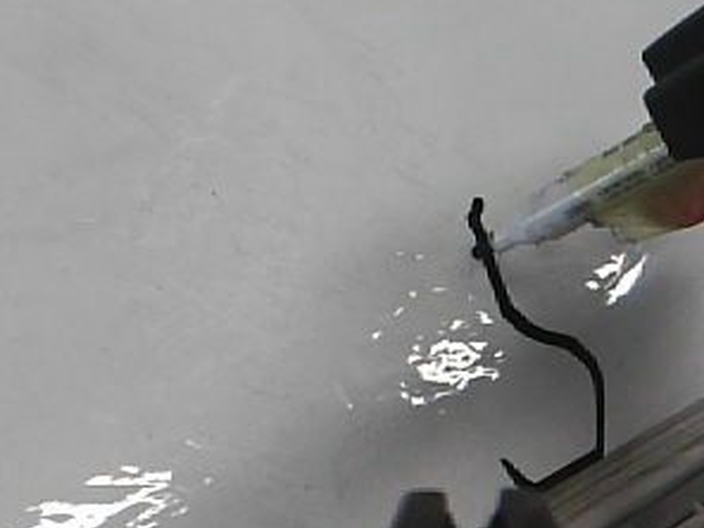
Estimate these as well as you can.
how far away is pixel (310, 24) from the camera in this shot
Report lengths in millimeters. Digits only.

329

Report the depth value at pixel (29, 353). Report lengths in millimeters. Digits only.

276

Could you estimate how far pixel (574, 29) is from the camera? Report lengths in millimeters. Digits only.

382

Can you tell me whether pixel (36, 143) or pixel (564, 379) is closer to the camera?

pixel (36, 143)

